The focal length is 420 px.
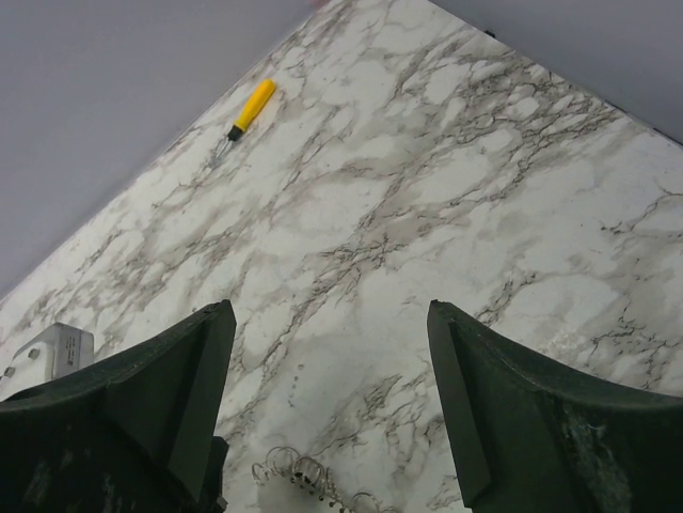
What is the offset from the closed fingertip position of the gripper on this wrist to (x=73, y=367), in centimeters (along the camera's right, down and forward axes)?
(-16.5, 4.8, 11.1)

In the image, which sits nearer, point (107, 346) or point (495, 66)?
point (495, 66)

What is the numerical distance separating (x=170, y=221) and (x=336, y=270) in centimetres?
28.2

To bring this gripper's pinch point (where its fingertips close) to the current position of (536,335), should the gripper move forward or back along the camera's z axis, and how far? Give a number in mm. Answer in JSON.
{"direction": "forward", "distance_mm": 179}

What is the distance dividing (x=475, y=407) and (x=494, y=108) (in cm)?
39.2

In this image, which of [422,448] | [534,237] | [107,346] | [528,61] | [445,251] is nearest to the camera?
[422,448]

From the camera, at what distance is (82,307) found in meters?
0.591

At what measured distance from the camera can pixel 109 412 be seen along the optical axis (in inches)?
2.89

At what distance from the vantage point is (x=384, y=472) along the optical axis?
1.109 feet

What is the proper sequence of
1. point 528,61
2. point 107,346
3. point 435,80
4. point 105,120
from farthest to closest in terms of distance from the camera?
point 105,120, point 107,346, point 435,80, point 528,61

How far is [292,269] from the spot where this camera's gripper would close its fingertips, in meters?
0.309

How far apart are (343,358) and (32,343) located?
0.238 m

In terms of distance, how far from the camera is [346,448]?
359 mm

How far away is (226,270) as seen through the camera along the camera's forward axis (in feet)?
1.624

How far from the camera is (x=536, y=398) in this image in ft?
0.221

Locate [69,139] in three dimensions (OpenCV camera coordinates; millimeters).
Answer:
(-386, -168, 580)

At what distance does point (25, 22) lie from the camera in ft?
1.550

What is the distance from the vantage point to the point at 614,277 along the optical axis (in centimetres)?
31.9

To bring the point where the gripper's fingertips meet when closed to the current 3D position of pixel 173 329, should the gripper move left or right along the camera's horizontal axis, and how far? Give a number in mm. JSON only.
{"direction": "left", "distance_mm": 42}

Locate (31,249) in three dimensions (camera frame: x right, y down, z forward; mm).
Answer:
(-505, -16, 666)

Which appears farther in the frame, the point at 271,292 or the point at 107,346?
the point at 107,346

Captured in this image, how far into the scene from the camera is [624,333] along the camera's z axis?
0.303m

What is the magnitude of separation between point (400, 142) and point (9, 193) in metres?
0.559

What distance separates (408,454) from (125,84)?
0.579 metres

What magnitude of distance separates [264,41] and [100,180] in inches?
12.94

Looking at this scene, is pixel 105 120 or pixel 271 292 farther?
pixel 105 120

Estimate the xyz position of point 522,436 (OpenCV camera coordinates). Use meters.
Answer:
(0.031, 0.031, 0.072)
